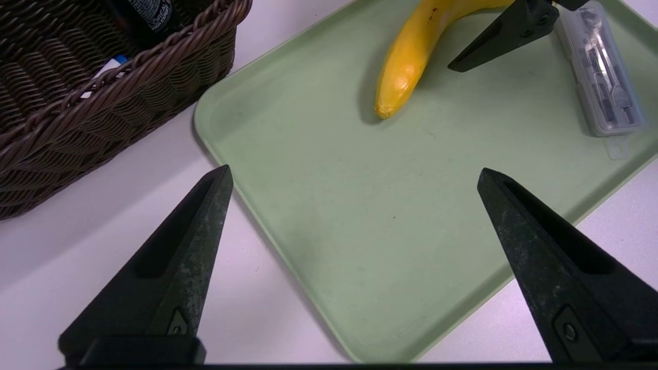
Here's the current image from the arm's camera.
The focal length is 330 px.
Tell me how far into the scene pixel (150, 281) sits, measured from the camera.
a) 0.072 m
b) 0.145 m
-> a
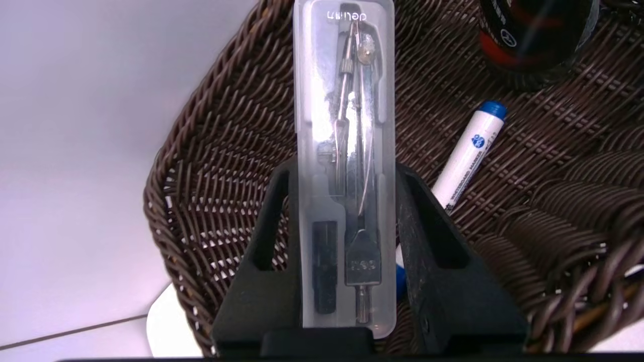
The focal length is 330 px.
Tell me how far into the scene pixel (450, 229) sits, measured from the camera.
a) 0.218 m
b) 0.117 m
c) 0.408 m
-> b
